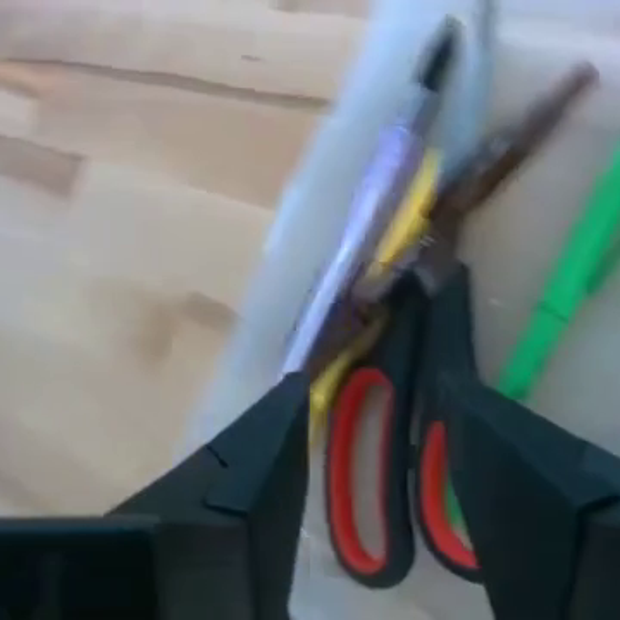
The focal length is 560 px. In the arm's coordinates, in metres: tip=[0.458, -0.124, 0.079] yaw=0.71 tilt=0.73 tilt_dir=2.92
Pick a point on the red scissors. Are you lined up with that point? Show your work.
Red scissors: pixel (390, 457)
Spot straight below the gripper: (492, 414)
Offset right in the picture ~ -0.026 m
Offset up in the picture ~ -0.013 m
Picture right, in the arm's axes = (cos(yaw), sin(yaw)) = (cos(0.71), sin(0.71)) = (0.758, 0.652)
Picture up, in the arm's axes = (-sin(yaw), cos(yaw)) = (-0.652, 0.758)
Move = offset right * picture right + offset up * picture up = -0.026 * (0.758, 0.652) + (-0.013) * (-0.652, 0.758) = (-0.011, -0.027) m
New position = tip + move = (0.458, -0.124) + (-0.011, -0.027) = (0.447, -0.151) m
Length of the move = sqrt((-0.011)**2 + (-0.027)**2) = 0.029 m
Lined up (within 0.02 m)? 0.029 >= 0.02, so no
